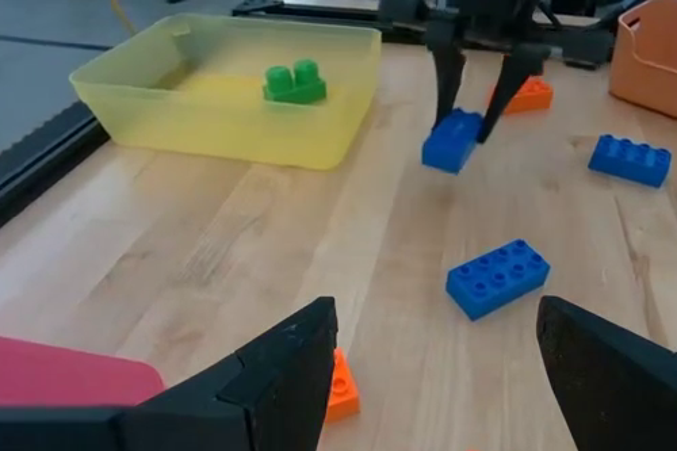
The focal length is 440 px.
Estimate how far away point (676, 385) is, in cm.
6.3
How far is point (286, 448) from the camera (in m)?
0.074
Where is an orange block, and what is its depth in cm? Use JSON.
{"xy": [343, 405], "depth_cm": 23.2}
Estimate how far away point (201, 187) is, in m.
0.384
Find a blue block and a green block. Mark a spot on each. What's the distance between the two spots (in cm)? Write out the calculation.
Blue block: at (508, 271), depth ~ 29.4 cm
Green block: at (301, 87), depth ~ 47.2 cm
Offset across the image ~ 25.9 cm
Depth offset = 47.2 - 29.4 = 17.8 cm
Straight-line distance = sqrt(offset across the image**2 + depth offset**2) = sqrt(25.9**2 + 17.8**2) = 31.4 cm
